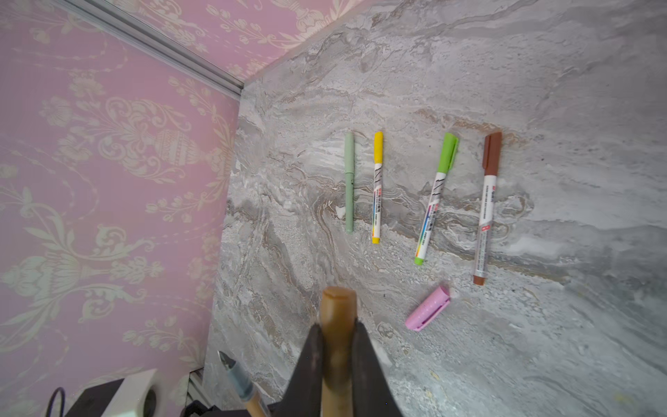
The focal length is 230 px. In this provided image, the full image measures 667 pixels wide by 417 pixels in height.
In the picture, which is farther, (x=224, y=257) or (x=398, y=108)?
(x=224, y=257)

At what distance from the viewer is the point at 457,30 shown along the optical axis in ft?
0.920

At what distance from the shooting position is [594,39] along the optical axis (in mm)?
202

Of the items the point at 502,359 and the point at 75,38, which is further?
the point at 75,38

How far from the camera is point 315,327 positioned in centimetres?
8.9

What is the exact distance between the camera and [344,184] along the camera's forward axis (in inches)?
14.12

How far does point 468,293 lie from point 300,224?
0.868ft

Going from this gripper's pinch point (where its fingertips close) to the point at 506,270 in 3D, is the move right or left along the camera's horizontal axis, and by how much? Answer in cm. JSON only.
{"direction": "right", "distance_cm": 16.0}

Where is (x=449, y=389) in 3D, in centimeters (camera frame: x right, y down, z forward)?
(11.3, 17.3, 23.3)

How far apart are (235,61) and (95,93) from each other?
29.3cm

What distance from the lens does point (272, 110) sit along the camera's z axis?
522 millimetres

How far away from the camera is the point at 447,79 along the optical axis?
0.917ft

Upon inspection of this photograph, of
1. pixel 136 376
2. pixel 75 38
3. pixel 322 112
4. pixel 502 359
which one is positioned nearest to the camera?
pixel 136 376

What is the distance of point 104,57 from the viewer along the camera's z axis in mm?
482

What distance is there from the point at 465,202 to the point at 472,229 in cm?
2.7

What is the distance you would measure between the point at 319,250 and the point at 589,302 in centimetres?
29.4

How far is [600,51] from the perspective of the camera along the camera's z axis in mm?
199

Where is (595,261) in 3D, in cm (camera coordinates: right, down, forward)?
(20.4, 4.3, 18.3)

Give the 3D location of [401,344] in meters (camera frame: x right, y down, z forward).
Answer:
(0.075, 0.152, 0.270)

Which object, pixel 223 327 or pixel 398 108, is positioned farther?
pixel 223 327

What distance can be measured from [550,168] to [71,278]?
2.463ft

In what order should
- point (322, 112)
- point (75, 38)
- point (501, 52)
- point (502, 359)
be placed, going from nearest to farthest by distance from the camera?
1. point (502, 359)
2. point (501, 52)
3. point (322, 112)
4. point (75, 38)

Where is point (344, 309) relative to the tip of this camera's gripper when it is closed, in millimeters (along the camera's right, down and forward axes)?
(4, -16, -13)

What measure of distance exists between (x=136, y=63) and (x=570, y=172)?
771mm

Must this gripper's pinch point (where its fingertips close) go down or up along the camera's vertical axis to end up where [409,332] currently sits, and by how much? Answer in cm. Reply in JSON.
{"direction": "down", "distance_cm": 8.6}

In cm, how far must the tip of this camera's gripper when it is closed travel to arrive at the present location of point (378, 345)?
23.0

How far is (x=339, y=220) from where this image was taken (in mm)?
354
